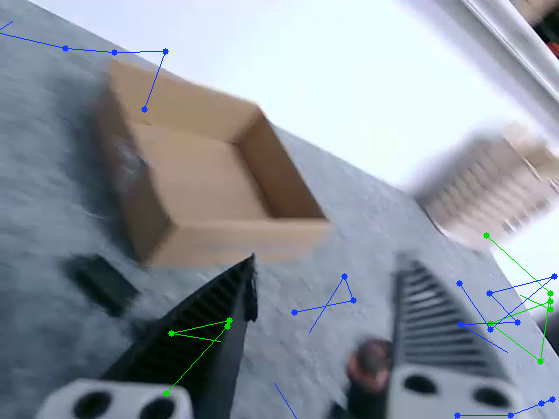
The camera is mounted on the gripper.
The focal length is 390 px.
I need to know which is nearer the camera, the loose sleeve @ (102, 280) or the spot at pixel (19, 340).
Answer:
Looks like the spot at pixel (19, 340).
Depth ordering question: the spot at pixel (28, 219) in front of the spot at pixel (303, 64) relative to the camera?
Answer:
Yes
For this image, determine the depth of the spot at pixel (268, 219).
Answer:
37.1 cm or so.
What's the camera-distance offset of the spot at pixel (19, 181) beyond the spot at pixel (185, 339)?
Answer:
That's about 14.3 cm.
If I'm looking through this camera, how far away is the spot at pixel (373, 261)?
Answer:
44.4 cm, roughly.
